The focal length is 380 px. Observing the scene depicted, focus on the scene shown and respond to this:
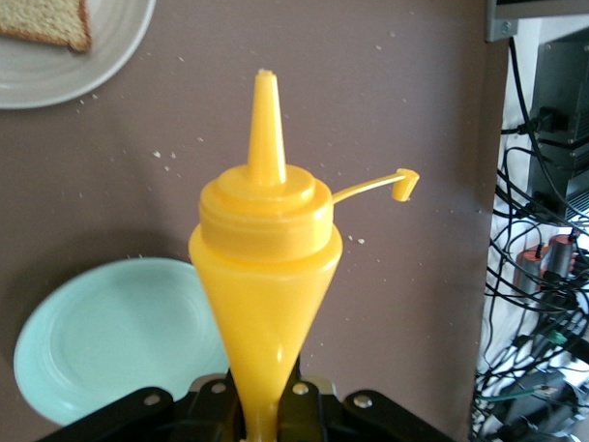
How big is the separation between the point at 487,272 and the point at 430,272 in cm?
13.8

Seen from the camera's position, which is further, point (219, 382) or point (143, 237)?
point (143, 237)

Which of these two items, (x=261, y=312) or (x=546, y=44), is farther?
(x=546, y=44)

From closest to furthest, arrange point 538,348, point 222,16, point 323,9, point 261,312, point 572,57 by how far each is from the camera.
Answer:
point 261,312 → point 222,16 → point 323,9 → point 572,57 → point 538,348

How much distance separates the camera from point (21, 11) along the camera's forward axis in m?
0.22

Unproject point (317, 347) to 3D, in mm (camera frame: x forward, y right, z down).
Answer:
(492, 31, 168)

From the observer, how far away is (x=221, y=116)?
32.2 cm

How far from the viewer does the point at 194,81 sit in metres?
0.30

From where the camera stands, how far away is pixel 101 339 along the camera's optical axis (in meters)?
0.35

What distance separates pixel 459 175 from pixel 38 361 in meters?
0.50

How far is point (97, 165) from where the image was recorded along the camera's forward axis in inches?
11.58

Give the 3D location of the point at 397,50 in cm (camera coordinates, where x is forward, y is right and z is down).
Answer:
(36.9, 10.1, -16.8)

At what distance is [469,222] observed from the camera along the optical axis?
529 mm

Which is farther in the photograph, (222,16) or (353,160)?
(353,160)

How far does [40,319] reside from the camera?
30.1 centimetres

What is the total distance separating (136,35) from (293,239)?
0.745 feet

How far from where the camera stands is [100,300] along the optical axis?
330 mm

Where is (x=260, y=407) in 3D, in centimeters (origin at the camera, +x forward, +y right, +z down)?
(11.7, -1.1, 5.9)

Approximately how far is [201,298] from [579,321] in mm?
791

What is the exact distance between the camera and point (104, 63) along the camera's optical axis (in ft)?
0.83

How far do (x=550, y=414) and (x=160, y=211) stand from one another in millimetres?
1088

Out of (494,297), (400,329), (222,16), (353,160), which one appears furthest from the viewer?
(494,297)

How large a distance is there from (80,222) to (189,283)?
0.357ft
